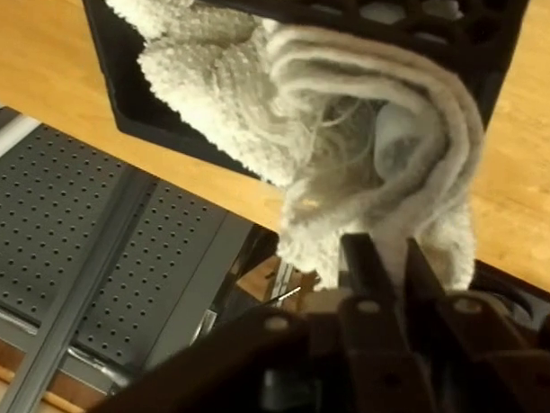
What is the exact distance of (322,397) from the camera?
12.4 cm

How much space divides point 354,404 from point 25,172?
3.890 feet

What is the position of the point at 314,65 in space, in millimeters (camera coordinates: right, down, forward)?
(10, -38, 174)

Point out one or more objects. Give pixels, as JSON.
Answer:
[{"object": "cream cloth", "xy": [303, 131]}]

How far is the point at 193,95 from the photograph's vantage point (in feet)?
0.701

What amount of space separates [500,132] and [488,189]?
47mm

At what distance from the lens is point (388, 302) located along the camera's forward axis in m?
0.132

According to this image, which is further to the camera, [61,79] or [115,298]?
[115,298]

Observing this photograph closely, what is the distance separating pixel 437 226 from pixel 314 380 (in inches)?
2.34

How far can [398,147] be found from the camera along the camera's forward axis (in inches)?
6.70

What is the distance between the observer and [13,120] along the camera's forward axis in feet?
3.512

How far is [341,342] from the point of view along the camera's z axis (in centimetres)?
11.6

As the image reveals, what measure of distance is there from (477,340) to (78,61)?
1.361 feet

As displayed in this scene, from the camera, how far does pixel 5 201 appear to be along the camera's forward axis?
1152mm

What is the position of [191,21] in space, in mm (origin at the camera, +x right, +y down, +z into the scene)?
(-28, -62, 217)

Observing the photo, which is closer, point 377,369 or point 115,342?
point 377,369

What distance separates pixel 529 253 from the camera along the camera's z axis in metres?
0.428

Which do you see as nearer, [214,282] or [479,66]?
[479,66]
